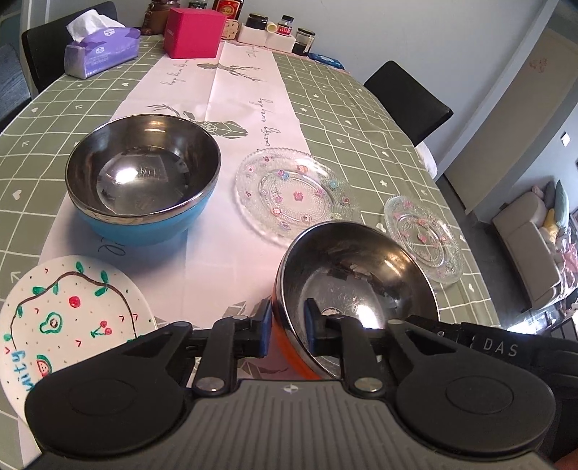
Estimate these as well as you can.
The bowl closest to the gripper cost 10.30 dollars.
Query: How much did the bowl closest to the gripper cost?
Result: 10.30 dollars
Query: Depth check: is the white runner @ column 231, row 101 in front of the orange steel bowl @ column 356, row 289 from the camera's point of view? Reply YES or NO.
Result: NO
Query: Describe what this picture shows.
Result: A black gripper reaches over a dining table set with metal-lined bowls and decorated plates, with a tissue box and jars toward the far end.
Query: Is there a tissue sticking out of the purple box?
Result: Yes, a white one.
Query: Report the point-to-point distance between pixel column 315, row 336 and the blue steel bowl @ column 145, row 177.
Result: Straight-line distance, pixel column 315, row 336 to the blue steel bowl @ column 145, row 177: 19.5 cm.
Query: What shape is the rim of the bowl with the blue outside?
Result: The rim of the blue bowl is round.
